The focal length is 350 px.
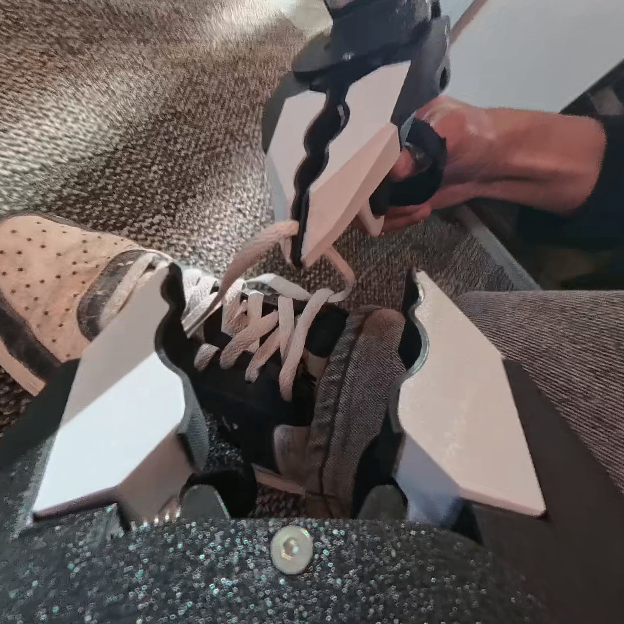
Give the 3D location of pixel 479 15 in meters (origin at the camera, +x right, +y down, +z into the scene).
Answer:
(0.201, -0.359, 0.429)

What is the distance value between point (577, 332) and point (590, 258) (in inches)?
25.20

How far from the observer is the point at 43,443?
0.066 metres

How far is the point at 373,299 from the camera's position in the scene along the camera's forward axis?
15.91 inches

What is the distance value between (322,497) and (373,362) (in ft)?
0.211

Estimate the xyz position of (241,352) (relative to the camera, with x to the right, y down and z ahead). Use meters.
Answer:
(-0.036, 0.021, 0.176)

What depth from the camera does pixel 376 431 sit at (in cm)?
15.0

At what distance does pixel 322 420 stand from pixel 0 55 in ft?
1.315

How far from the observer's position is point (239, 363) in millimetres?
176

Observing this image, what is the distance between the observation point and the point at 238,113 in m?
0.423

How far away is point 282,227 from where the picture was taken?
0.131 meters

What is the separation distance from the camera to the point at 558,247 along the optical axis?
0.300 m

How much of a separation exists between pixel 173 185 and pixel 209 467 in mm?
259

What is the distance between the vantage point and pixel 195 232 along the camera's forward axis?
31.3 centimetres

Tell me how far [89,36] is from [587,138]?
18.16 inches

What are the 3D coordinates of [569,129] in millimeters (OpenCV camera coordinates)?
(171, -122, 240)

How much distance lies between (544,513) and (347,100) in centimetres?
15.9

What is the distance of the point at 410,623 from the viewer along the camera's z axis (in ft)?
0.146
